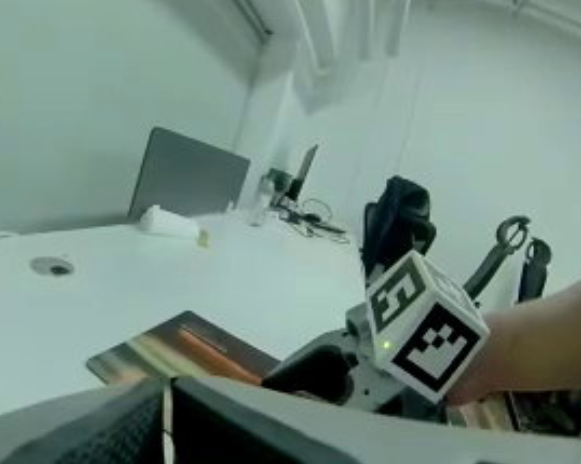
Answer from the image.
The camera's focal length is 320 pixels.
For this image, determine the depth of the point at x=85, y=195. Relative to the camera, the point at x=85, y=195 sits at a depth of 86.2 cm.
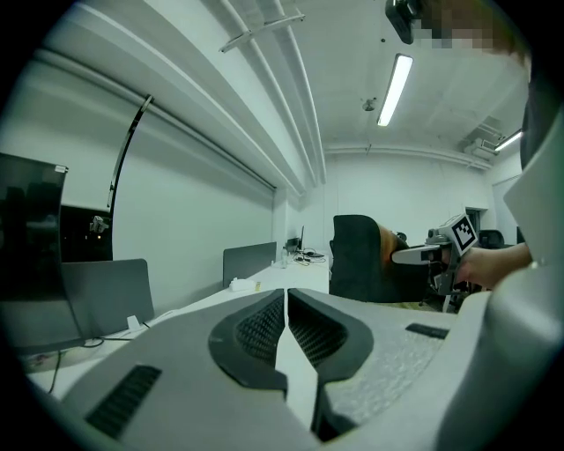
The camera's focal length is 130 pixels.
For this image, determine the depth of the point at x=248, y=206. Relative to the camera, the point at x=248, y=206 sits at a depth of 142.7 cm.
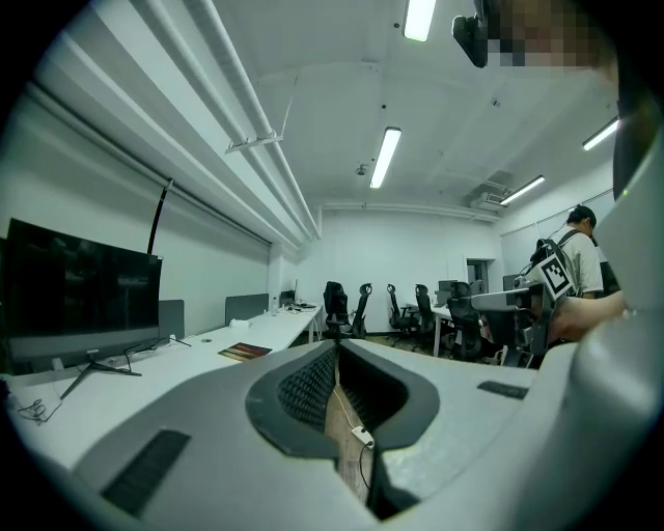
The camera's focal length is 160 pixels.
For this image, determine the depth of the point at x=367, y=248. Relative to the camera, the point at x=367, y=248 sits at a depth of 339.3 cm.
